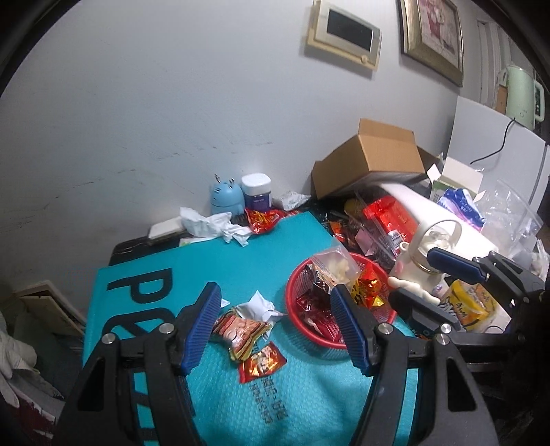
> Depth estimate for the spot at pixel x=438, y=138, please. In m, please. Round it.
0.69
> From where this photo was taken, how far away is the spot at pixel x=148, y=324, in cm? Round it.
31
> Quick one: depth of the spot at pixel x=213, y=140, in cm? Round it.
45
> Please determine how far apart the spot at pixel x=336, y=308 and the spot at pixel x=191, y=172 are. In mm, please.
481
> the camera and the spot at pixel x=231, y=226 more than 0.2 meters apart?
Yep.
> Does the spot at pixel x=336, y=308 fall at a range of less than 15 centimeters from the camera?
Yep.
